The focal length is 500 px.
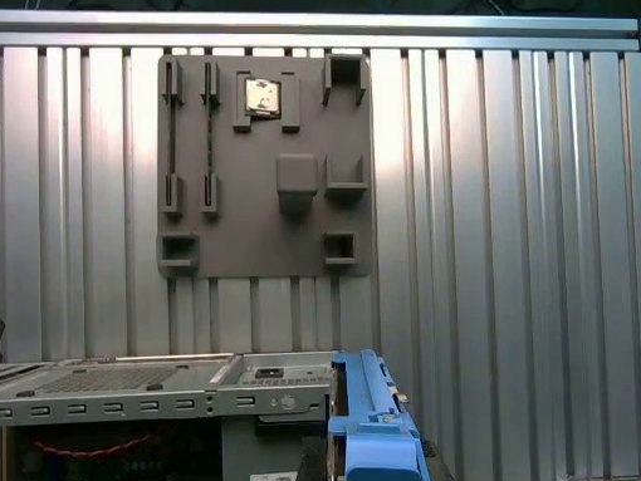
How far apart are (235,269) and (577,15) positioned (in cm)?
145.1

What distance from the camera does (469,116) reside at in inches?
20.49

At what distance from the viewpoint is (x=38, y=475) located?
444 millimetres

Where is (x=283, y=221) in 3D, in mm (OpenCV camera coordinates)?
(-36, -18, 491)

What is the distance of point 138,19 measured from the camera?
1.668 feet

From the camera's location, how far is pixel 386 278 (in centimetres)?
49.9

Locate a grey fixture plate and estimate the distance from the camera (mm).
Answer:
(264, 162), 495 mm

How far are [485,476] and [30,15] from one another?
0.643 meters

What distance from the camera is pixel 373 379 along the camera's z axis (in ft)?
0.586

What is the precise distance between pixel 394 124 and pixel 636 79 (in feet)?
0.899

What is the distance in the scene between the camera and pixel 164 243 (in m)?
0.453

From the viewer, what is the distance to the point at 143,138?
500 millimetres

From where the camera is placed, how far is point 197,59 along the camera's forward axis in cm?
49.9

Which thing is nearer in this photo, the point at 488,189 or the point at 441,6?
the point at 488,189

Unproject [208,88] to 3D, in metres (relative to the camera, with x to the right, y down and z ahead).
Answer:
(-0.105, -0.142, 0.479)

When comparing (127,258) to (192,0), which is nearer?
(127,258)

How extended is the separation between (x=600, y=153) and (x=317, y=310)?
0.345 meters
